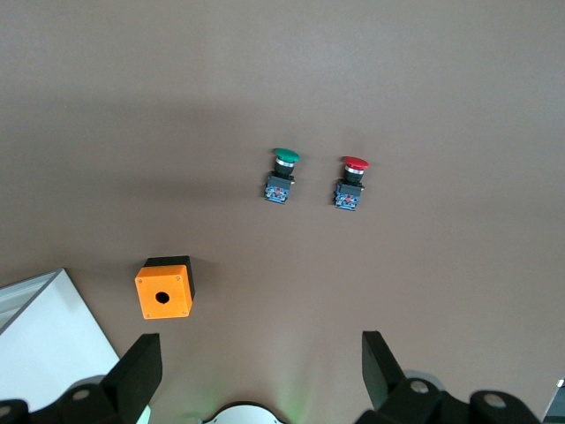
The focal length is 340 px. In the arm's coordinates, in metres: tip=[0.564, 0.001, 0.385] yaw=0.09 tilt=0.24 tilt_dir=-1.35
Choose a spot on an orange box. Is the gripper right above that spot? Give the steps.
Orange box: pixel (165, 287)
Where the gripper would land: (266, 165)
Error right in the picture ≈ -0.161 m
Error up in the picture ≈ -0.176 m
Picture right, in the arm's axes = (cos(yaw), sin(yaw)) = (cos(0.09), sin(0.09)) = (0.996, 0.090)
Picture up, in the arm's axes = (-sin(yaw), cos(yaw)) = (-0.090, 0.996)
Move = error right * picture right + error up * picture up = -0.161 * (0.996, 0.090) + (-0.176) * (-0.090, 0.996) = (-0.145, -0.190) m
Goal = tip + move = (0.564, 0.001) + (-0.145, -0.190) = (0.419, -0.189) m
Distance to move = sqrt((-0.145)^2 + (-0.190)^2) = 0.239 m
Lined up (within 0.02 m)? 0.239 >= 0.02, so no
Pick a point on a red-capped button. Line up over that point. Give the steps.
Red-capped button: pixel (357, 163)
Where the gripper would land: (266, 165)
Error right in the picture ≈ 0.137 m
Error up in the picture ≈ 0.005 m
Picture right, in the arm's axes = (cos(yaw), sin(yaw)) = (cos(0.09), sin(0.09)) = (0.996, 0.090)
Picture up, in the arm's axes = (-sin(yaw), cos(yaw)) = (-0.090, 0.996)
Move = error right * picture right + error up * picture up = 0.137 * (0.996, 0.090) + 0.005 * (-0.090, 0.996) = (0.136, 0.017) m
Goal = tip + move = (0.564, 0.001) + (0.136, 0.017) = (0.700, 0.018) m
Distance to move = sqrt(0.136^2 + 0.017^2) = 0.137 m
Already lined up (within 0.02 m)? 0.137 >= 0.02, so no
